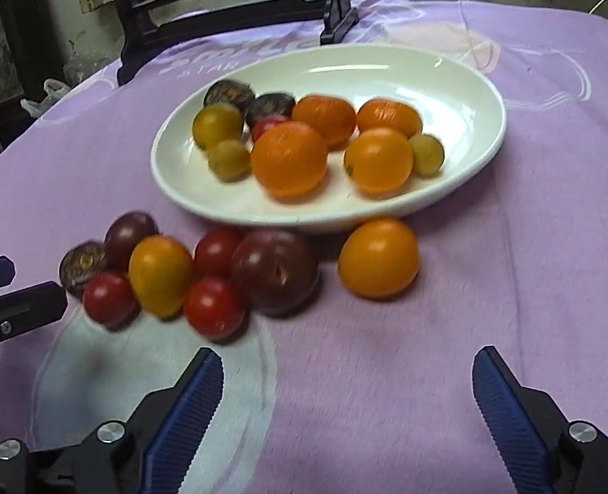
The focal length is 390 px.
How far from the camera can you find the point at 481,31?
382 mm

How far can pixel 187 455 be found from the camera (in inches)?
3.41

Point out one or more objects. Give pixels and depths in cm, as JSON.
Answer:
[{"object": "white plate", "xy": [468, 120], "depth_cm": 26.0}]

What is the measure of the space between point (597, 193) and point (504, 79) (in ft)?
0.532

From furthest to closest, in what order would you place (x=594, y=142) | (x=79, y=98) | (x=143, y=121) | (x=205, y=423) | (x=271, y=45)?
1. (x=79, y=98)
2. (x=271, y=45)
3. (x=143, y=121)
4. (x=594, y=142)
5. (x=205, y=423)

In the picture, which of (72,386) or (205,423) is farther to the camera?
(72,386)

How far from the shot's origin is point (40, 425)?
0.555ft

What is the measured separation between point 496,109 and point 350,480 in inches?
9.42

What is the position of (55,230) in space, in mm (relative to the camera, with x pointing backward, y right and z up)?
(-293, -217, 14)

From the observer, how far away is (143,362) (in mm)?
188

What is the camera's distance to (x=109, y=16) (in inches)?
47.03

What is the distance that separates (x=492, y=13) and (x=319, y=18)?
240 millimetres

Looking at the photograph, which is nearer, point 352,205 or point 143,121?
point 352,205

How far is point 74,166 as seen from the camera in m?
0.367

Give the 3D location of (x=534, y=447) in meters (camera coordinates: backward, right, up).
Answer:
(-0.066, 0.048, -0.044)

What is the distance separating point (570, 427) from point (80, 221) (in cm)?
33.8

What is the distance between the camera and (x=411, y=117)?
234 mm

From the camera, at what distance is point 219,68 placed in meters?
0.441
